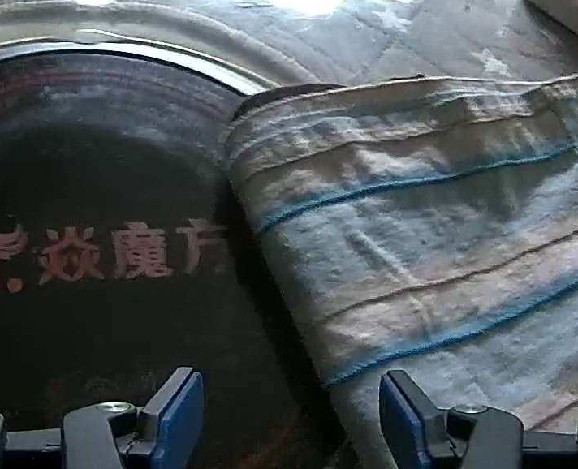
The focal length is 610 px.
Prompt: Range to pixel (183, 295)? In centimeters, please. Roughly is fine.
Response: Roughly 21 cm

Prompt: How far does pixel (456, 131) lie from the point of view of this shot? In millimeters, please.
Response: Roughly 253 mm

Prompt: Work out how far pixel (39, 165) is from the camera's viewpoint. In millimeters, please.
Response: Roughly 226 mm

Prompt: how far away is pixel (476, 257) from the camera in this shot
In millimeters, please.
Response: Roughly 232 mm

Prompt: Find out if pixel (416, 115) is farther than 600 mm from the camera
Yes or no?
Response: No

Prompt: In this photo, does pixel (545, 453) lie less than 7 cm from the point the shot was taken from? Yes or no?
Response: No

